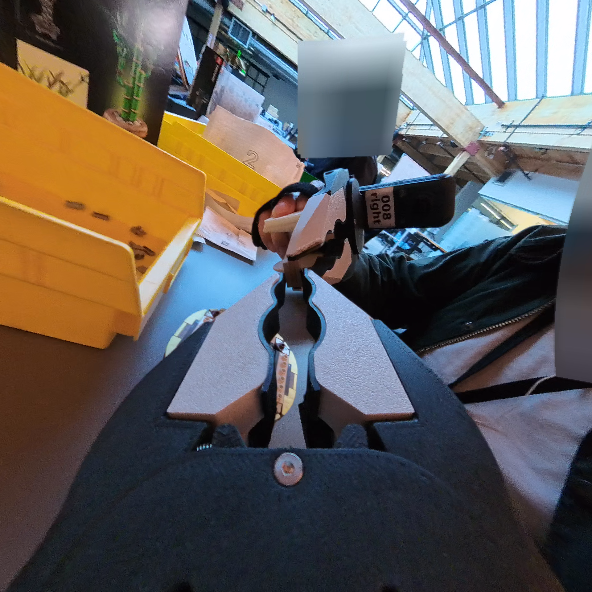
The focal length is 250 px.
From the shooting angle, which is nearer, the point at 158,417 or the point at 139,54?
the point at 158,417

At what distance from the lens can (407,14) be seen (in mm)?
4612

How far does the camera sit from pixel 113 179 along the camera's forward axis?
284 millimetres

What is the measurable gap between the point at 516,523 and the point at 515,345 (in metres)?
0.347

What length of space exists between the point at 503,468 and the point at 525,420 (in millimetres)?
54

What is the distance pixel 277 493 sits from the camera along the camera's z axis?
4.7 centimetres

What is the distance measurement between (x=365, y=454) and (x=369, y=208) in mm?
252

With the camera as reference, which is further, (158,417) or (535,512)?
(535,512)

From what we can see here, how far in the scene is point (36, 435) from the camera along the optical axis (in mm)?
133

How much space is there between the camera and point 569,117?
4.008 metres

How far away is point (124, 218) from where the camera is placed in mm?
306

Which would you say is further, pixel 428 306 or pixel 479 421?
pixel 428 306

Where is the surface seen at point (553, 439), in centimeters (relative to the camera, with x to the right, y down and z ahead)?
(24.8, 13.8, 23.9)

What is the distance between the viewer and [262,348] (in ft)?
0.274

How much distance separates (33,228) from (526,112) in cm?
723.8

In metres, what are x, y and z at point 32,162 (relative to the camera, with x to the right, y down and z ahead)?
(-0.282, -0.142, 0.266)

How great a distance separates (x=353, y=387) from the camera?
0.071 m
